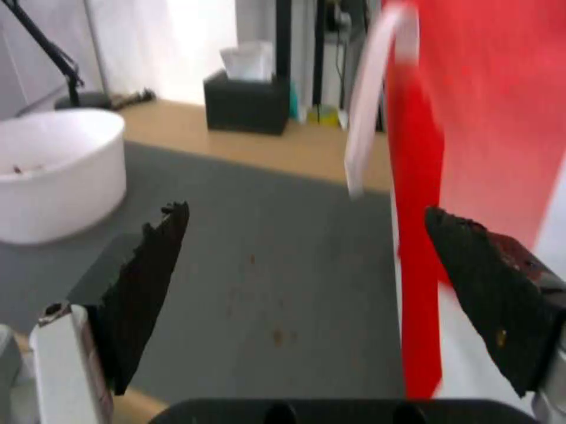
Q: At what distance from the camera does pixel (355, 241) appear (inches)? A rough figure will do.
A: That's 18 inches.
Q: How far from the camera would you say pixel (130, 85) is (inches)? A rough figure will do.
A: I'd estimate 40 inches.
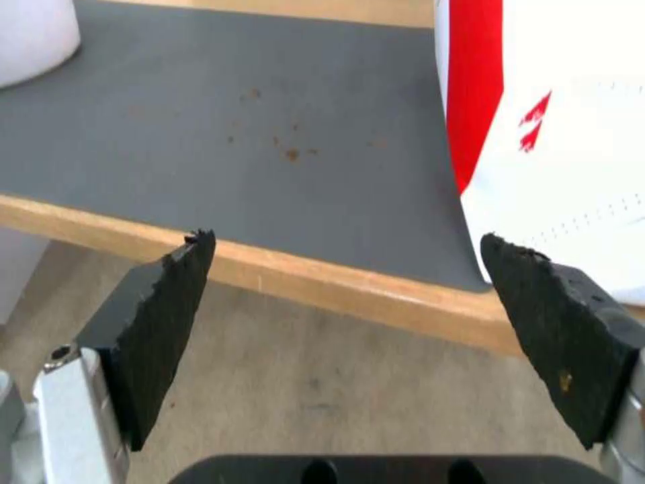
Q: At what distance from the camera does pixel (623, 110) appear (inches)? A rough figure will do.
A: That's 7 inches.
Q: How far from the camera would you say pixel (580, 405) is (inches)? A rough figure will do.
A: I'd estimate 3 inches.
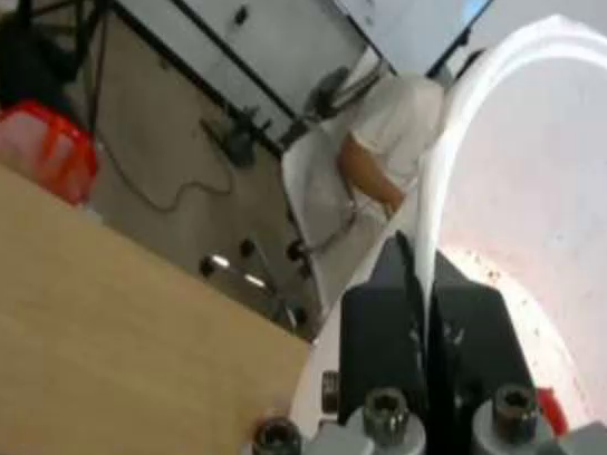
Q: At what distance from the camera does pixel (50, 138) appear (inches)? A rough figure will do.
A: That's 62 inches.
Q: How far from the camera would you say pixel (423, 119) is (inches)? A rough figure will do.
A: I'd estimate 85 inches.
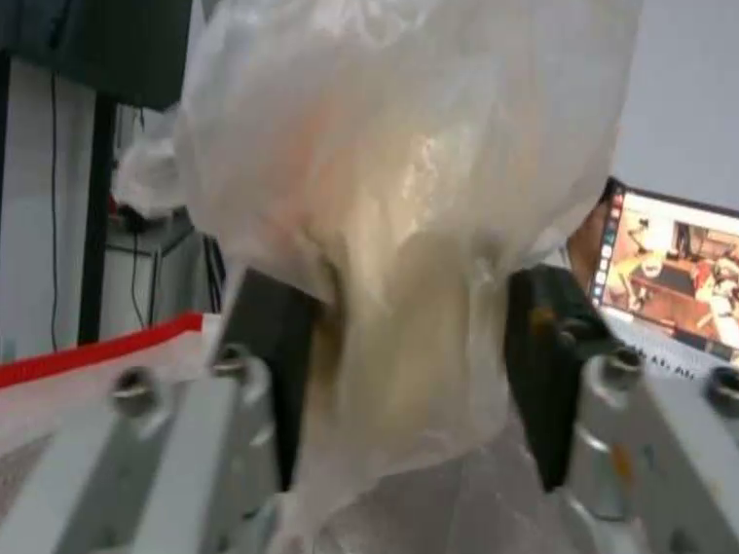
Q: At what distance from the camera does pixel (156, 39) appear (inches)? A rough figure will do.
A: That's 47 inches.
Q: How far from the camera would you say pixel (158, 70) is (inches)? A rough figure will do.
A: I'd estimate 48 inches.
